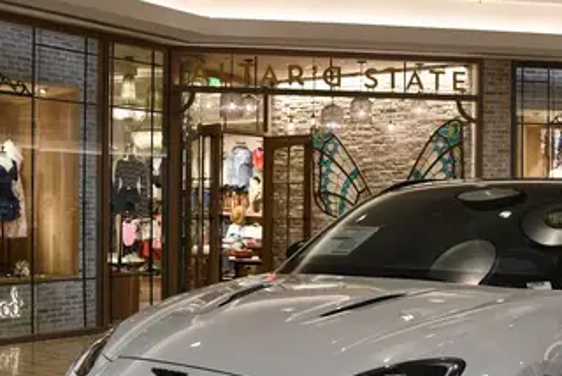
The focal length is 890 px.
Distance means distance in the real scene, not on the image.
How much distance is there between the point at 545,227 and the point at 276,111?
7556 millimetres

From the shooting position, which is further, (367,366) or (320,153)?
(320,153)

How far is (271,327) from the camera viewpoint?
2.92m

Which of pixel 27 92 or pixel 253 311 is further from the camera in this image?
pixel 27 92

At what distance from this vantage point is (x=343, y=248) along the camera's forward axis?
13.1ft

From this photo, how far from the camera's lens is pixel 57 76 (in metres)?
9.59

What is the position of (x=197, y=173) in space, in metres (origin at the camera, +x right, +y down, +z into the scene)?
(-1.01, -0.18, 10.89)

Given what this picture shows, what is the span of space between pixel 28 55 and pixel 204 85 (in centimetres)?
217

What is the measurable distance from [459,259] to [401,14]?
7543mm

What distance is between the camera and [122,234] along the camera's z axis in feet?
33.4

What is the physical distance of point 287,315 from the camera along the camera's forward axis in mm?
3044

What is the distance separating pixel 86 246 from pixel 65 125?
1.32 meters

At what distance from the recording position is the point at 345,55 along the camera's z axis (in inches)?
434

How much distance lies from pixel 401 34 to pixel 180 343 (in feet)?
26.3

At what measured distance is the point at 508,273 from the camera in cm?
344

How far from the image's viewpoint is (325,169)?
11628 mm

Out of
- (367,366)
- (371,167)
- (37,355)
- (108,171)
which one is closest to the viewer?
(367,366)

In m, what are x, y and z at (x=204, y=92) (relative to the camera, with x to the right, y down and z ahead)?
(-0.90, -1.13, 10.72)

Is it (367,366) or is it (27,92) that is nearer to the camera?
(367,366)

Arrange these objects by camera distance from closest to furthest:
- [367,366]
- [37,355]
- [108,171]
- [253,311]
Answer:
[367,366] < [253,311] < [37,355] < [108,171]

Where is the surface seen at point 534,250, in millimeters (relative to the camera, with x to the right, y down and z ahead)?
(1019, 250, 3530)

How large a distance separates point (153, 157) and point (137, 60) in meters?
1.11

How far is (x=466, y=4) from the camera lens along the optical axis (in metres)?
10.8
